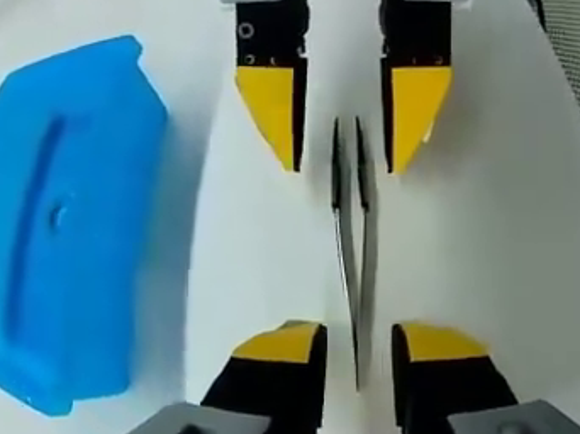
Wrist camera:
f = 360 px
### How distant is the tweezers seen at (345,248) from point (421,322)? Report lengths in metres.
0.044 m

### Estimate the distance from the camera to the tweezers seen at (345,248). Report lengths in metres.
0.146 m

### What's the depth to point (94,346)? Report lengths in metres.
0.121 m

### Out of point (317,4) and point (268,136), which is closer in?
point (268,136)

